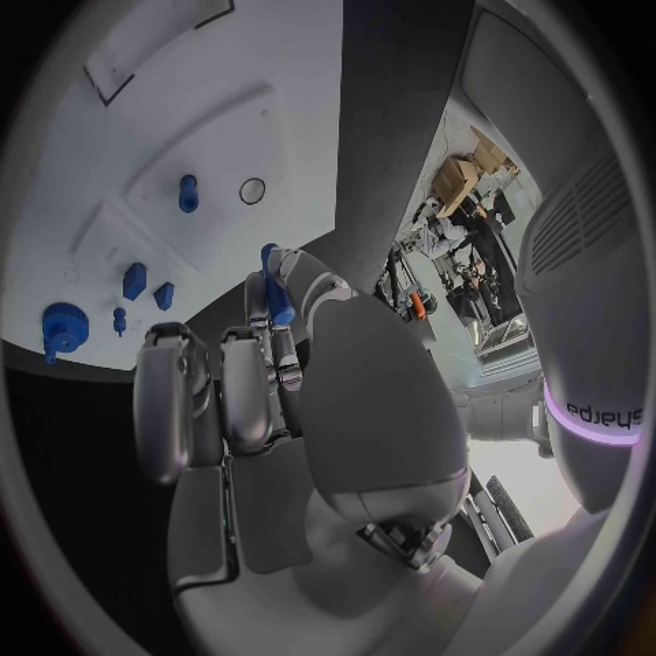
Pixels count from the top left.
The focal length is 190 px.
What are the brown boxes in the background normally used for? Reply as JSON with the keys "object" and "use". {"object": "cardboard box", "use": "storing or shipping goods"}
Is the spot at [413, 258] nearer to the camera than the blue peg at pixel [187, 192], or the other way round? Going with the blue peg at pixel [187, 192].
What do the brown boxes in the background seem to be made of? They seem to be made of cardboard.
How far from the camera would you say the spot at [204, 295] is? Around 19.8 centimetres.
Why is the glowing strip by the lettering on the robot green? The glowing strip by the lettering isn't green; it is purple.
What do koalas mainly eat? Eucalyptus leaves
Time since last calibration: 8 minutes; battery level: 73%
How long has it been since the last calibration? It has been 8 minutes since the last calibration.
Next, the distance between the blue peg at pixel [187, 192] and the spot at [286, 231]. Roughly 11.7 centimetres in a straight line.
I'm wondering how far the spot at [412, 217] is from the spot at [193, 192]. Estimated: 263.5 centimetres.
